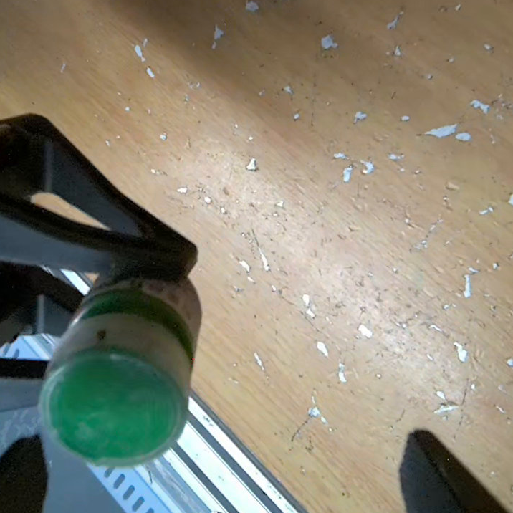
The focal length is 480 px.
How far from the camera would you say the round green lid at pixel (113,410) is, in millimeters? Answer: 103 mm.
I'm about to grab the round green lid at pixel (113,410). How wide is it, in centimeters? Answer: 2.9 cm.
